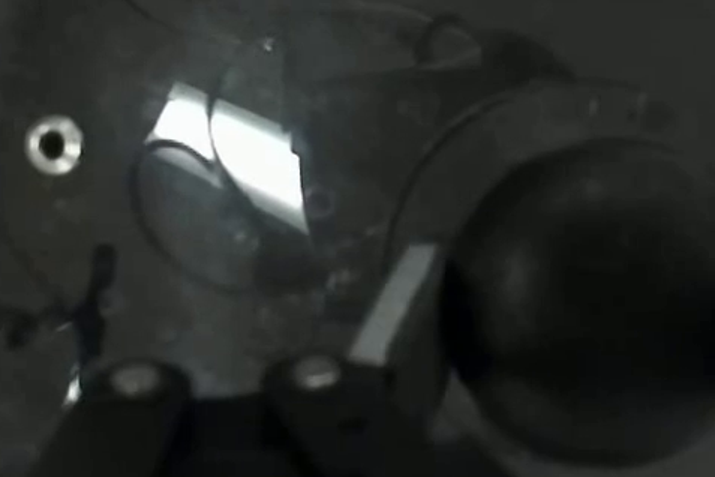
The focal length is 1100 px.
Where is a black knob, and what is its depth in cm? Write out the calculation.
Position in the image: (612, 296)
Edge pixels: (609, 140), (609, 467)
Apparent size = 467 − 140 = 327 px
True size ≈ 4.8 cm
Depth = focal length × true size ÷ apparent size = 1100 × 4.8 ÷ 327 = 16.1 cm
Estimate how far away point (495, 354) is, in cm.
15.8
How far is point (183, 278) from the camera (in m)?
0.202
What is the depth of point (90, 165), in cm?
20.4
